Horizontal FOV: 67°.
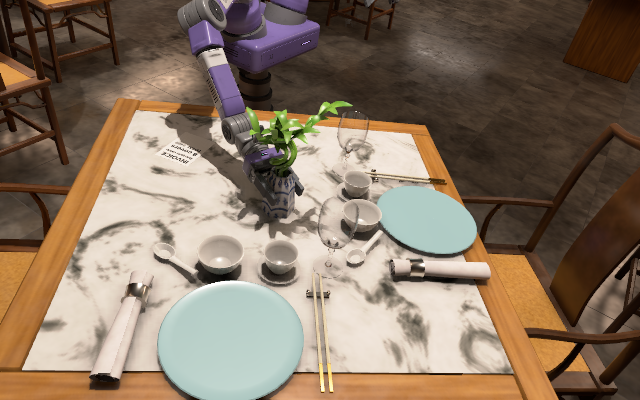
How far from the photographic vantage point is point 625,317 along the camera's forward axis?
1.911m

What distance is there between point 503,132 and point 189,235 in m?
2.797

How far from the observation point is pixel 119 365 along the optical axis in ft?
2.551

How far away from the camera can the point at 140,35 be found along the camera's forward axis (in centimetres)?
370.4

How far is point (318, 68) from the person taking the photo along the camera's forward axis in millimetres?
3708

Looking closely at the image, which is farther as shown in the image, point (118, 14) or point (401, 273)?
point (118, 14)

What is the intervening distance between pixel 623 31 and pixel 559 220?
2707 millimetres

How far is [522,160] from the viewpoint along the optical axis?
305.8cm

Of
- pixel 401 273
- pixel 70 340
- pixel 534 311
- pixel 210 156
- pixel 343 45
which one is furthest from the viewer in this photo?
pixel 343 45

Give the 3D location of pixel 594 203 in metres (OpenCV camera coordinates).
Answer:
(1.594, 0.020, 2.789)

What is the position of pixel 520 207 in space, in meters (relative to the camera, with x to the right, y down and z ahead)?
(1.106, 0.041, 2.649)

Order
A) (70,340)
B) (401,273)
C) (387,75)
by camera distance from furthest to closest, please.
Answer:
(387,75), (401,273), (70,340)

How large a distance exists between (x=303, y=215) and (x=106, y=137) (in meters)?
0.594

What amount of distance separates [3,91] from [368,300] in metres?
1.824

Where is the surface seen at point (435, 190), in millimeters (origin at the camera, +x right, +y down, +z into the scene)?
(316, -26, 1315)

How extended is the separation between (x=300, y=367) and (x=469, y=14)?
5.515 metres

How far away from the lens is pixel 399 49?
4.286 meters

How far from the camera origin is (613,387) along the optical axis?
1275 mm

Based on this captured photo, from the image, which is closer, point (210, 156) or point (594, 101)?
point (210, 156)

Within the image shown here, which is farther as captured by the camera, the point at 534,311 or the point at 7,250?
the point at 534,311

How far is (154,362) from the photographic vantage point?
2.686 feet

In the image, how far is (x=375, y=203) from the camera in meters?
1.253

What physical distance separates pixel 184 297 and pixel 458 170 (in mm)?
2248
